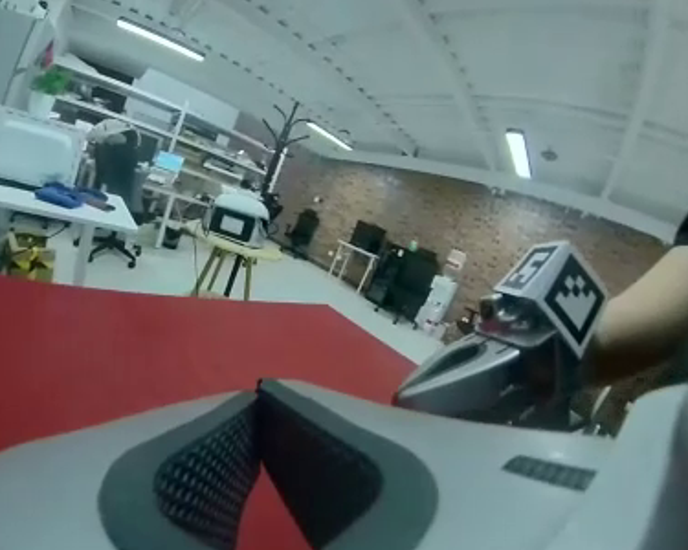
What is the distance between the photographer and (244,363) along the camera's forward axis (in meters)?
0.409

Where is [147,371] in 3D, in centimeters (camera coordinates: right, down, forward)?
(-23.4, 12.8, 27.9)

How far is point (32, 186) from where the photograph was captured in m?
0.511

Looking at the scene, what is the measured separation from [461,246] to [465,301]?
84.7cm

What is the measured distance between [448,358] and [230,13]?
12.390ft

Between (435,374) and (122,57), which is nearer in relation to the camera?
(435,374)

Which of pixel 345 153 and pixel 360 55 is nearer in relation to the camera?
pixel 360 55

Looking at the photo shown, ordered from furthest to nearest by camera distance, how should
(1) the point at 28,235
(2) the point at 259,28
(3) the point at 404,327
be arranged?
(3) the point at 404,327 > (2) the point at 259,28 > (1) the point at 28,235

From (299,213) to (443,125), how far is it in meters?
3.057

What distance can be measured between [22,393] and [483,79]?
3615 mm

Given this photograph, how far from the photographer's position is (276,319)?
2.057 ft

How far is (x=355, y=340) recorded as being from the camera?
0.724 m

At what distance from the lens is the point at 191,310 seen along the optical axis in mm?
479

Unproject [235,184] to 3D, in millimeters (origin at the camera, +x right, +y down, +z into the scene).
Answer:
(-1685, -1470, 4054)

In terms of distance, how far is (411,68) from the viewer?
8.881 feet

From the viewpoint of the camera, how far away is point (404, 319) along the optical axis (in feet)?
15.121

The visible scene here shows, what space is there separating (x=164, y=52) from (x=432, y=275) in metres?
5.521

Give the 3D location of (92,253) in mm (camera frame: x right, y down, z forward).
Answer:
(-2083, -144, 1707)

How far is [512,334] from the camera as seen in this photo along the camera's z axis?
0.763 feet

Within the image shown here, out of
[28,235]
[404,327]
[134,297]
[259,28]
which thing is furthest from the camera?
[404,327]

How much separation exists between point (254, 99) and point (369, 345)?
5090 millimetres

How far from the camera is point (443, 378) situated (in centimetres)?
22.4

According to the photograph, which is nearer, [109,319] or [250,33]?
[109,319]
